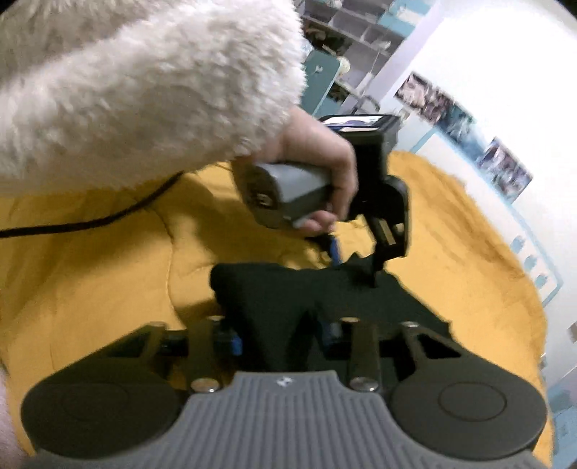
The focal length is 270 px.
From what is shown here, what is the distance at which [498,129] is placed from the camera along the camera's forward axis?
1507 millimetres

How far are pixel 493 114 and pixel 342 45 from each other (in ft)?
5.27

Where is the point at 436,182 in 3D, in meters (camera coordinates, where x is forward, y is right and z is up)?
(1.509, 0.961, 0.385)

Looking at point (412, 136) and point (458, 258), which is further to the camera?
point (412, 136)

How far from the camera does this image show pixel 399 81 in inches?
77.31

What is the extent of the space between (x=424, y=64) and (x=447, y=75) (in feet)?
0.78

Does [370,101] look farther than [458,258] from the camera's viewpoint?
Yes

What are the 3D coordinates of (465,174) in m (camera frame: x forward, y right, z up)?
(1.729, 1.400, 0.527)

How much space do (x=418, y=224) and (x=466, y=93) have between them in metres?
1.74

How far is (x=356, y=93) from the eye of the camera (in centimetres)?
180.3

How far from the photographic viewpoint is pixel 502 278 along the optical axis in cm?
128.2

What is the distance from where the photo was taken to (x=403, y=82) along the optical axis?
194.8cm

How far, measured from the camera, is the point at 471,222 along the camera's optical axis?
1.41 metres

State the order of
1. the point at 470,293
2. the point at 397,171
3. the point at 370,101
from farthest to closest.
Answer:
1. the point at 370,101
2. the point at 397,171
3. the point at 470,293

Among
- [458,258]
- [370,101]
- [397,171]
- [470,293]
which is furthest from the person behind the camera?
[370,101]

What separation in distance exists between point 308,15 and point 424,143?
1922 millimetres

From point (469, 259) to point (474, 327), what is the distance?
79.5cm

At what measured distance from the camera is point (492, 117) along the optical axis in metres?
1.52

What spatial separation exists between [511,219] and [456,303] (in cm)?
163.6

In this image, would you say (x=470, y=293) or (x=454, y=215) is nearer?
(x=470, y=293)

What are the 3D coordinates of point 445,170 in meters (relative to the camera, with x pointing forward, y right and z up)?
(1.820, 1.268, 0.566)

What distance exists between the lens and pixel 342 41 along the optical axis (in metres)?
2.14

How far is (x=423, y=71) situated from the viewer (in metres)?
1.81
